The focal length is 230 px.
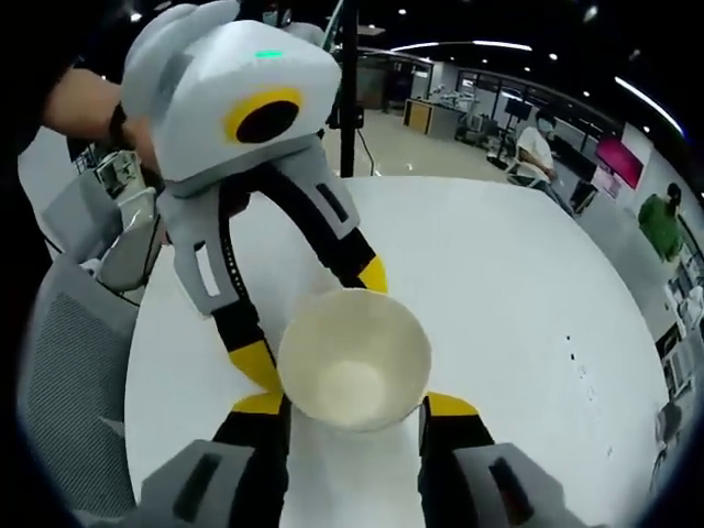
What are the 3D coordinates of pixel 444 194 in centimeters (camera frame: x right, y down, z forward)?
(20.7, -20.0, 46.7)

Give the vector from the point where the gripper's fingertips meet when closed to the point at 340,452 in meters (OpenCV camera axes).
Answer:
(-0.022, 0.089, 0.030)

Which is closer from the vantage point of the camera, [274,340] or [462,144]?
[274,340]

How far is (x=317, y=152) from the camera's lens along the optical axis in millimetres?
120

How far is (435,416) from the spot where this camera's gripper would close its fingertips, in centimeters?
5.0

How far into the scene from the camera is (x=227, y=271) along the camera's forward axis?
10.3 centimetres

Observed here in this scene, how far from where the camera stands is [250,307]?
11.3 centimetres

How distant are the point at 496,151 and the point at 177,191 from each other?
16.055 feet

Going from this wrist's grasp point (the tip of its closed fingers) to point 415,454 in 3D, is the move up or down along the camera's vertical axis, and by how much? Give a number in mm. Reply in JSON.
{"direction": "down", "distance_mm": 96}

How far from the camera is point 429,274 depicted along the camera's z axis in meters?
0.30

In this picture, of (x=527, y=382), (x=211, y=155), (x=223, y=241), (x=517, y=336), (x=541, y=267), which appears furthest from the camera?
(x=541, y=267)

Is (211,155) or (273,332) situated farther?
(273,332)

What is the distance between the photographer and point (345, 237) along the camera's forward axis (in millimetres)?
139

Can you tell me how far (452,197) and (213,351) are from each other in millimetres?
522

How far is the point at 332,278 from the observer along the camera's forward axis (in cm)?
28.3

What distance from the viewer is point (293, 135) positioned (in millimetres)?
85

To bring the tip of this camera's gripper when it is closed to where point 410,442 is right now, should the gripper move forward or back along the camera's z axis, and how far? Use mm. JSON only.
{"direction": "forward", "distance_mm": 36}

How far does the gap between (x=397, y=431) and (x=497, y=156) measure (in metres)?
4.46

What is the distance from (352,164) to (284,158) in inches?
19.08

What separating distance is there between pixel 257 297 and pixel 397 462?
0.23 metres

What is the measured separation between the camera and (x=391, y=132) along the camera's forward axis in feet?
11.46

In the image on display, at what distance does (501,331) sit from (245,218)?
16.99 inches

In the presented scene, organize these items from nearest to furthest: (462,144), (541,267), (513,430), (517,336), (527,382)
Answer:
(513,430)
(527,382)
(517,336)
(541,267)
(462,144)

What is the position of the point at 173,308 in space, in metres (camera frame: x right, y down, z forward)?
(-0.238, 0.035, 0.236)

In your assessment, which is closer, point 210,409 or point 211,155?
point 211,155

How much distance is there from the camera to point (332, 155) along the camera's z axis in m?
2.42

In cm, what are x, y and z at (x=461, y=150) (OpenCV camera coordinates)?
(192.3, -235.6, 329.2)
